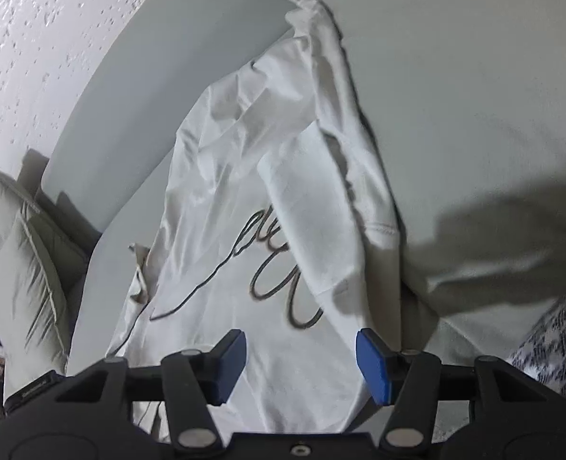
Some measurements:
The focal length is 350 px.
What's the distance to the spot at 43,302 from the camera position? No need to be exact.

I'd estimate 30 inches.

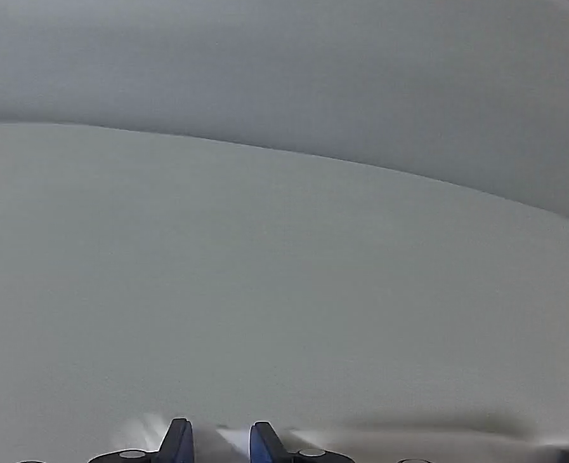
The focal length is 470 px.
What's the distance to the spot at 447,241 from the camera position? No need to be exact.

I'd estimate 12 inches.

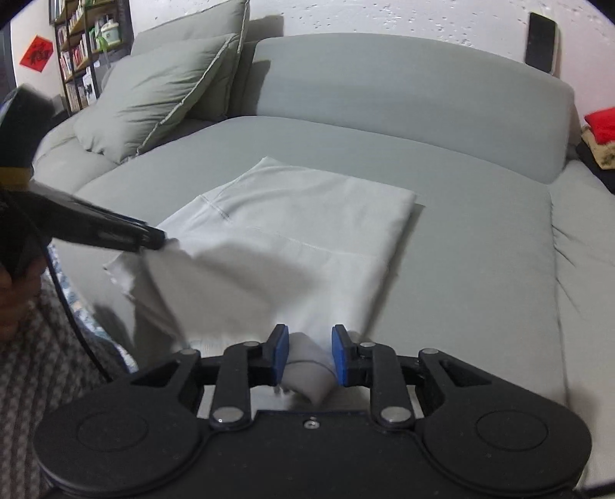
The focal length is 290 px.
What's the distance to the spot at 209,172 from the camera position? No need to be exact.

I'd estimate 15 inches.

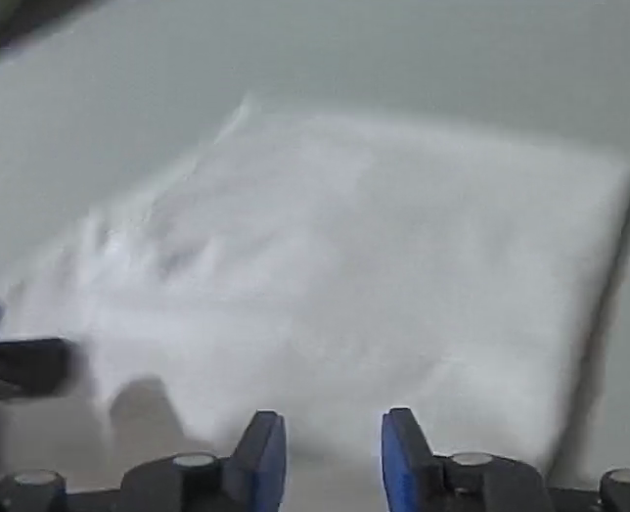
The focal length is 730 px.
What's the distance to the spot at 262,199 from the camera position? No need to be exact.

I'd estimate 13 inches.

